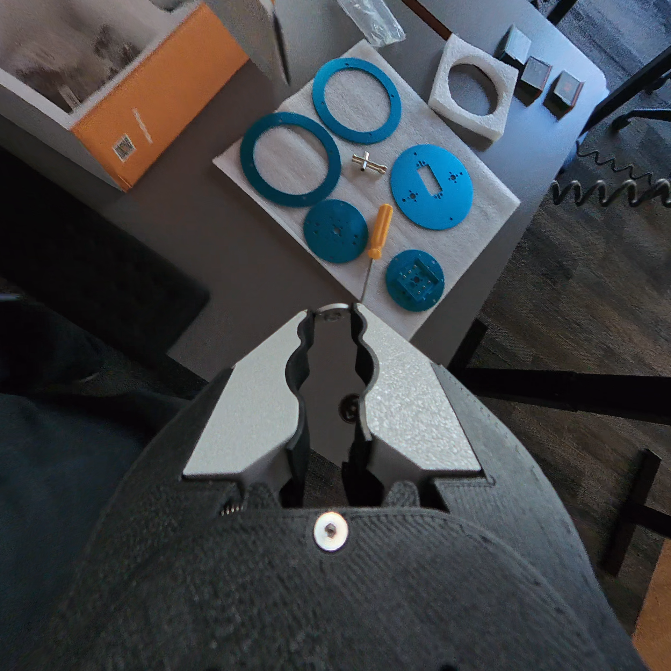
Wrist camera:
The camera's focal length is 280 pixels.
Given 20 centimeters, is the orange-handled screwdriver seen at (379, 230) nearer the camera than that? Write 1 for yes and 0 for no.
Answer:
0
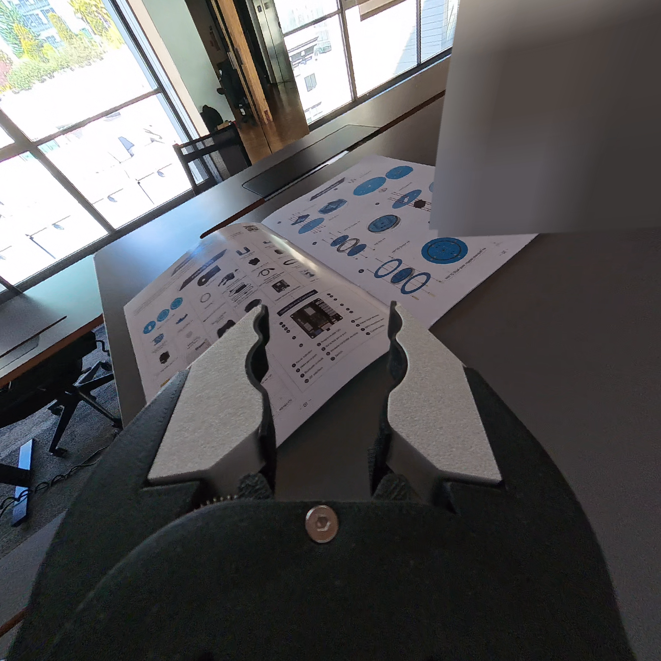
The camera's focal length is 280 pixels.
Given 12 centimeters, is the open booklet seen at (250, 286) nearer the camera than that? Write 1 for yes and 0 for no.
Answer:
0
